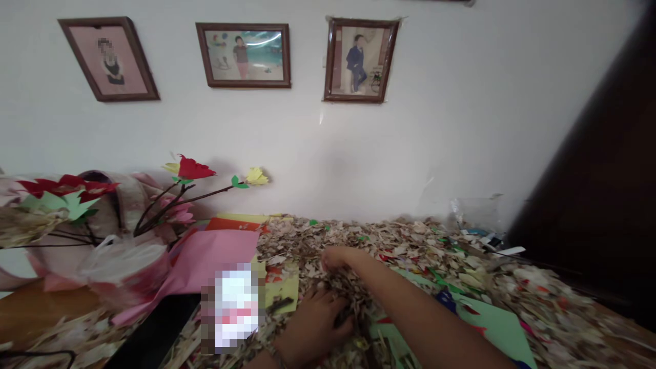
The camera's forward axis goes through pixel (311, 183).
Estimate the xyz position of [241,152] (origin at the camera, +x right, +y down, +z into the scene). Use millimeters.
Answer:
(-206, -123, 479)

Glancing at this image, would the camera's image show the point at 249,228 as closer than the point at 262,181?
No

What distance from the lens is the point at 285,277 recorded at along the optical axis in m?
0.369

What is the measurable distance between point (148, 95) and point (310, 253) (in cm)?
67.8

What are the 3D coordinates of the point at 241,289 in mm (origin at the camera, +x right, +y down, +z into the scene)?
(-172, 346, 403)

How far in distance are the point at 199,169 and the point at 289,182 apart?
254 mm

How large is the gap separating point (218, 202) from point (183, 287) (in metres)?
0.297

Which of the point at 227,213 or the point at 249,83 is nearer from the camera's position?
the point at 249,83

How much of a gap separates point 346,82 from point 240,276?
681mm

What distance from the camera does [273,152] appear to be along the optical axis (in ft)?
1.618

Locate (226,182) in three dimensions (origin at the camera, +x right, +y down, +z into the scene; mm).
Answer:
(-267, -7, 511)

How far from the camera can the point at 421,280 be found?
37.0 centimetres

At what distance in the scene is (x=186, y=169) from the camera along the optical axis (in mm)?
352

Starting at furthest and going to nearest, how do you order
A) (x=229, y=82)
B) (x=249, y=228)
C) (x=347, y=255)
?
(x=249, y=228)
(x=229, y=82)
(x=347, y=255)

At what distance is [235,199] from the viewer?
1.818ft

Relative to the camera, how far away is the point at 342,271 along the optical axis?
0.358 meters

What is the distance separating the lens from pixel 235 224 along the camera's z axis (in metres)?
0.527

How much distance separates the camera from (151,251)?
0.968 feet

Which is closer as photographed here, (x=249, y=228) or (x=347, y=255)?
(x=347, y=255)

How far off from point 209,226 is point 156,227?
13.6cm

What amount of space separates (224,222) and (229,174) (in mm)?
209

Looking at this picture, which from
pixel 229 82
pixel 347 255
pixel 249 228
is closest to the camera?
pixel 347 255

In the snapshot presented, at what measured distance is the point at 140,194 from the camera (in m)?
0.387
